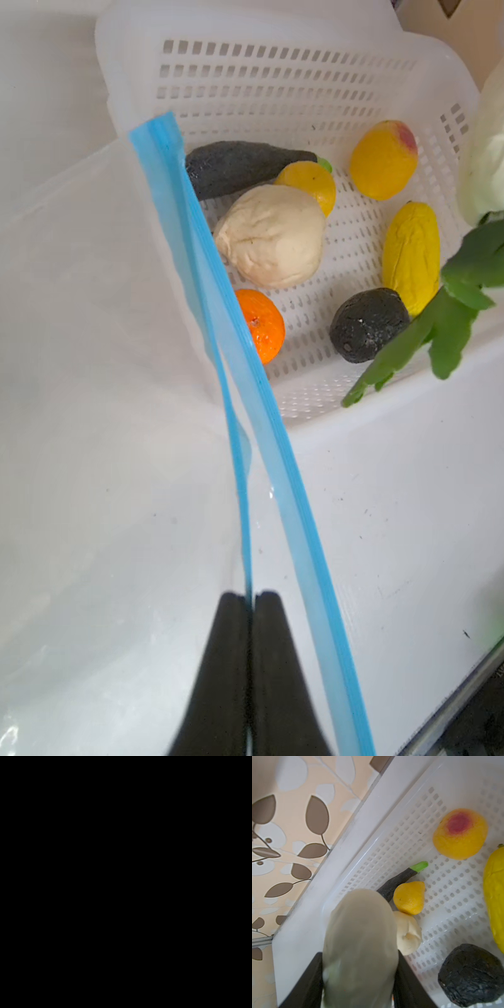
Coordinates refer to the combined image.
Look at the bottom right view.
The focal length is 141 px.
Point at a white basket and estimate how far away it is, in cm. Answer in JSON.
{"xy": [456, 891], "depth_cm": 22.9}
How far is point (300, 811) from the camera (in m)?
0.390
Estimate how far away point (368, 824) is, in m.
0.386
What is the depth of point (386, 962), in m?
0.075
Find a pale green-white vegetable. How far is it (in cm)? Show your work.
Pixel: (360, 930)
Endpoints: (323, 947), (398, 950)
Size in the image = sqrt((398 - 323)^2 + (950 - 947)^2) = 75 px
True size: about 4.3 cm
Depth = focal length * true size / size in the image = 141 * 4.3 / 75 = 8.1 cm
